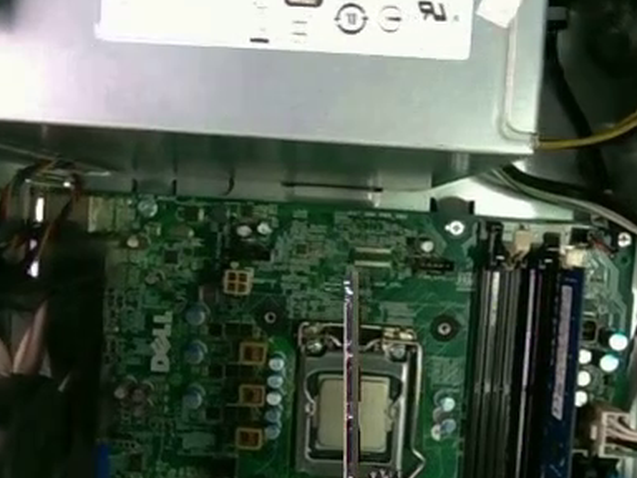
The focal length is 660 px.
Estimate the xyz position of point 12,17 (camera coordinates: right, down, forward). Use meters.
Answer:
(-0.065, -0.047, 0.139)

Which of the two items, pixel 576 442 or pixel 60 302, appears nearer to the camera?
pixel 60 302

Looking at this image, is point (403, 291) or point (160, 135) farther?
point (403, 291)

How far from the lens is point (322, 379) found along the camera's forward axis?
27.9 cm

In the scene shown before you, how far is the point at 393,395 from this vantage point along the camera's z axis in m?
0.28

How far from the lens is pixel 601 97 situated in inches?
11.55

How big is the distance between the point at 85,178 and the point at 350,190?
11.6 cm

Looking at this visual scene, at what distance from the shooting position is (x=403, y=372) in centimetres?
27.9

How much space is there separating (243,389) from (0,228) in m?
0.12

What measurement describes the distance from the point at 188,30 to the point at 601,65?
219mm

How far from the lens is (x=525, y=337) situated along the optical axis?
0.913ft

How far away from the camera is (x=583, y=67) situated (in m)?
0.29

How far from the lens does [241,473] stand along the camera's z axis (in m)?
0.28

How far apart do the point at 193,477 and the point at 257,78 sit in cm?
20.4

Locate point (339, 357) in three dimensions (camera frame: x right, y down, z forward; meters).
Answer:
(0.009, 0.050, 0.278)

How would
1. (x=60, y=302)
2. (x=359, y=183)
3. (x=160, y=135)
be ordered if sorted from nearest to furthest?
(x=160, y=135) → (x=60, y=302) → (x=359, y=183)

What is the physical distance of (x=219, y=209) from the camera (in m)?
0.28
